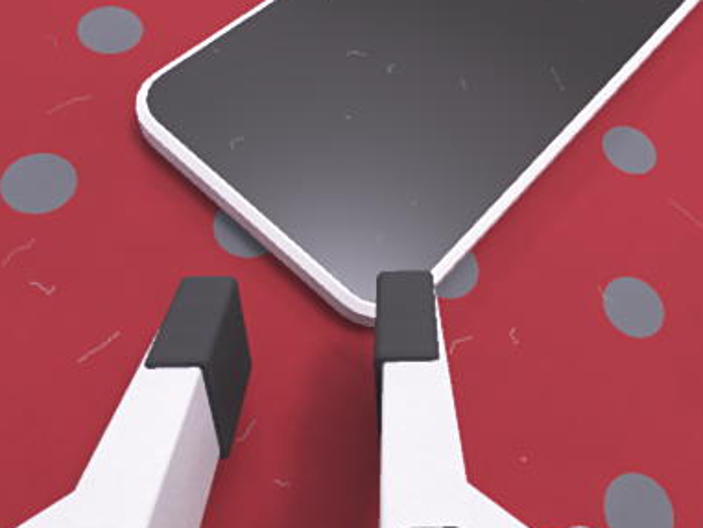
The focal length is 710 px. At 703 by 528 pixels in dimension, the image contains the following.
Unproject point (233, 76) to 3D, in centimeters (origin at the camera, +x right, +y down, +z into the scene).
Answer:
(-2.4, -3.9, 14.7)

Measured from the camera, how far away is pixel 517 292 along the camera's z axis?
143mm

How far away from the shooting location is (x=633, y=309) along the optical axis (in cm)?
14.5

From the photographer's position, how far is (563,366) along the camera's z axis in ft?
0.451

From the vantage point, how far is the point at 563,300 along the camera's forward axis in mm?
144

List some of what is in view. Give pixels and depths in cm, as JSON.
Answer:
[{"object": "phone", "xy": [425, 71], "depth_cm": 15.4}]

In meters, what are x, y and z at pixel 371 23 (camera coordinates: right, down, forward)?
(0.005, -0.055, 0.158)

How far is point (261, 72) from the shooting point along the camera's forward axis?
14.8 centimetres

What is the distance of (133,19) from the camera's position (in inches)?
6.30

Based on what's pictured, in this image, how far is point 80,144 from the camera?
0.477ft

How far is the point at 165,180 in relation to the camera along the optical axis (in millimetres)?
144
